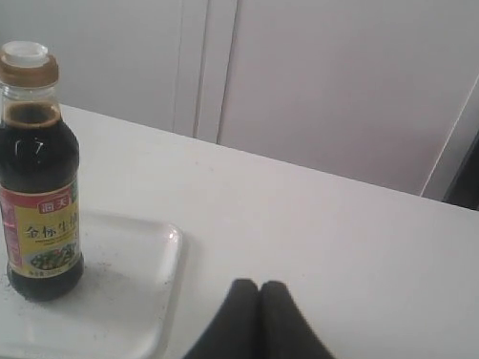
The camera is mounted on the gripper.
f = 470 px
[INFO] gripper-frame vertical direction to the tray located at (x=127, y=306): down
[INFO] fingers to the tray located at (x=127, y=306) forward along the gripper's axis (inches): 12
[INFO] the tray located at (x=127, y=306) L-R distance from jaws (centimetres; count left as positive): 13
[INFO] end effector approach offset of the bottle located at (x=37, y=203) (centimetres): 25
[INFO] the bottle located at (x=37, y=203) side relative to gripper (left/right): left
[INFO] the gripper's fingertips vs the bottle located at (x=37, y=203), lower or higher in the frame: lower
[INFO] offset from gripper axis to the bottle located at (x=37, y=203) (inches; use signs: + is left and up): 7, -3
